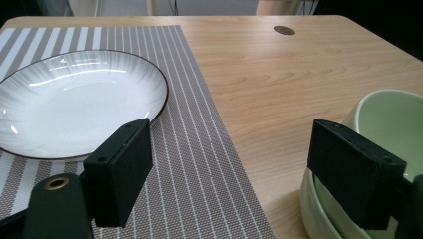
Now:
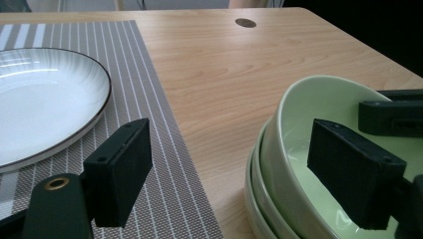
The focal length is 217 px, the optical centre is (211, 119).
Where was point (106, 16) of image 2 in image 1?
[152, 20]
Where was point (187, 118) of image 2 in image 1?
[234, 121]
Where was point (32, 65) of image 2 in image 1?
[95, 65]
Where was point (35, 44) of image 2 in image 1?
[94, 46]
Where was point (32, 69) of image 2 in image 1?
[95, 69]
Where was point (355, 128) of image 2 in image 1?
[421, 143]
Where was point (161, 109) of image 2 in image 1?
[209, 111]
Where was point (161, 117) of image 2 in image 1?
[210, 119]
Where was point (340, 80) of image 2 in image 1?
[410, 93]
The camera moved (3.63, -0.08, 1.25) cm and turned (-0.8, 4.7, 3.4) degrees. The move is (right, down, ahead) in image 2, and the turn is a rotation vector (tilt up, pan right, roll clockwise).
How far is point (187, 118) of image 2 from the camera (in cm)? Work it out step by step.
Same point in image 1: (234, 121)
Lens distortion: small
Corrected for the turn = (234, 121) rotated by (0.8, -4.7, -3.4) degrees = (216, 117)
Disparity in x = 216 − 187 = 29 px
Pixels from centre = 216 − 211 = 5 px
Depth = (focal length × move right − pixels from centre × move ahead) / disparity = (217 × 3.63 − 5 × 1.25) / 29 = (787.71 − 6.25) / 29 = 781.46 / 29 = 26.9 cm
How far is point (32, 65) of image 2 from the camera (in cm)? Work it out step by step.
Same point in image 1: (95, 65)
Lens distortion: small
Corrected for the turn = (95, 65) rotated by (0.8, -4.7, -3.4) degrees = (67, 67)
Disparity in x = 67 − 32 = 35 px
Pixels from centre = 67 − 211 = -144 px
Depth = (focal length × move right − pixels from centre × move ahead) / disparity = (217 × 3.63 − (-144) × 1.25) / 35 = (787.71 − (-180)) / 35 = 967.71 / 35 = 27.6 cm
